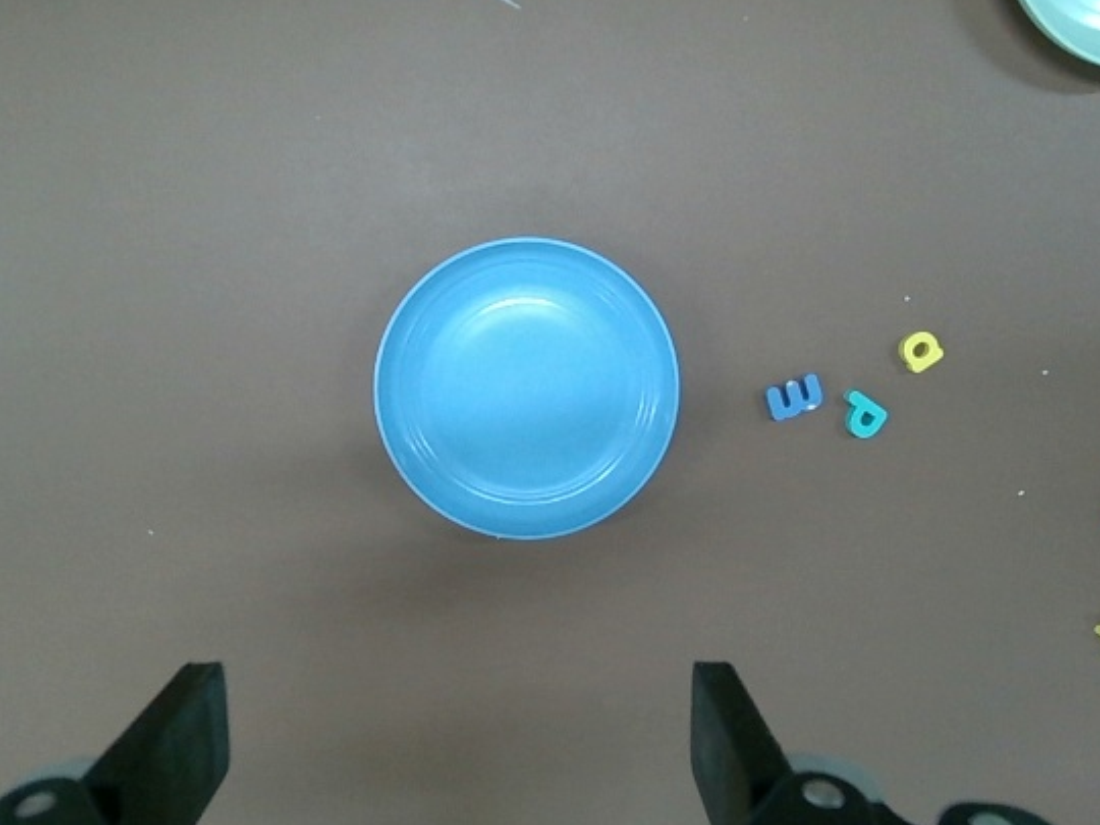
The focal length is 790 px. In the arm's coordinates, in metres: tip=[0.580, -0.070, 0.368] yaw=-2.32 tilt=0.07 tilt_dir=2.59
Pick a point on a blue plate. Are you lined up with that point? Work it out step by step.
Blue plate: pixel (526, 388)
Spot straight below the gripper: (489, 390)
Gap right in the picture: about 0.025 m
Gap up in the picture: about 0.000 m
Picture right, in the arm's axes = (cos(yaw), sin(yaw)) = (cos(-2.32), sin(-2.32)) = (-0.681, -0.732)
Picture up, in the arm's axes = (-sin(yaw), cos(yaw)) = (0.732, -0.681)
Move = gap right * picture right + gap up * picture up = 0.025 * (-0.681, -0.732) + 0.000 * (0.732, -0.681) = (-0.017, -0.018) m
Goal = tip + move = (0.580, -0.070) + (-0.017, -0.018) = (0.563, -0.088) m
Distance to move = sqrt((-0.017)^2 + (-0.018)^2) = 0.025 m
Lined up (within 0.02 m)? 0.025 >= 0.02, so no
